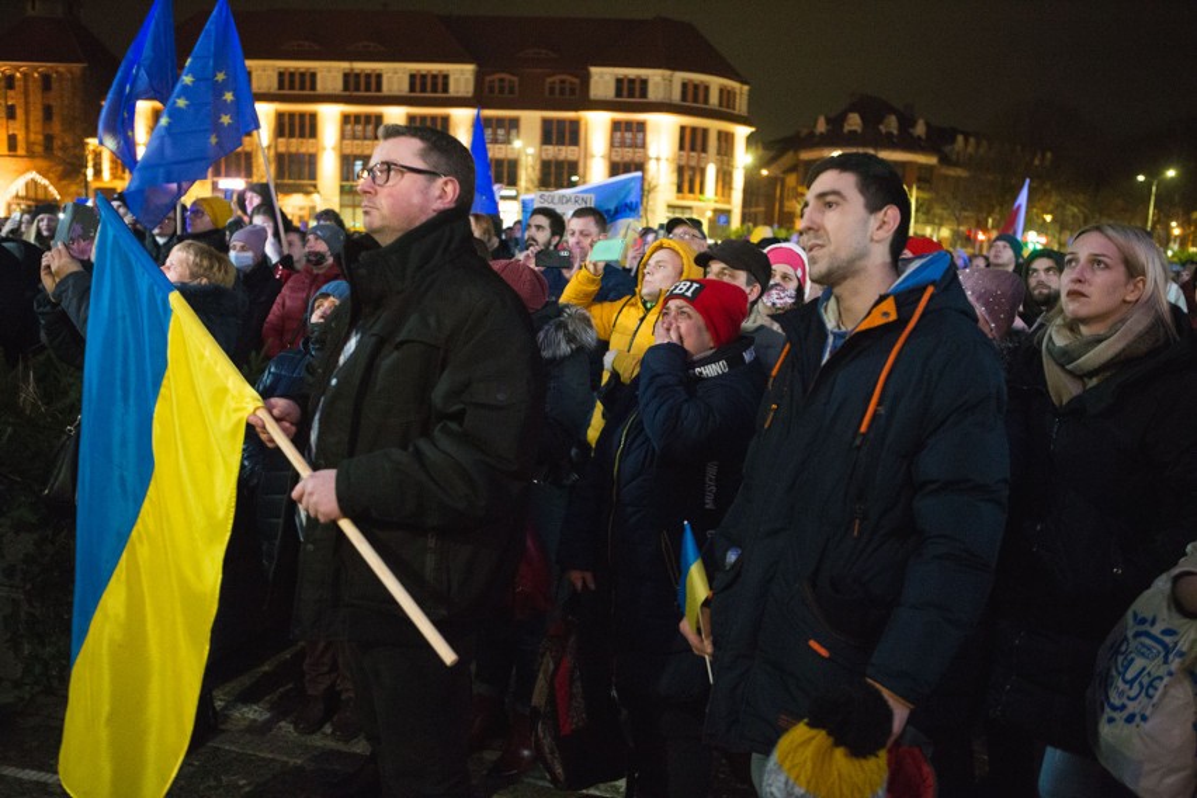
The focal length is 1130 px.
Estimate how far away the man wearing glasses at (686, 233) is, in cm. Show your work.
Edge pixels: (666, 222), (707, 246)
Physical span ≈ 34.9 cm
Span in pixels = √((707 - 666)² + (246 - 222)²) = 48 px
Depth = focal length · physical span / span in pixels = 1130 · 34.9 / 48 = 821.6 cm
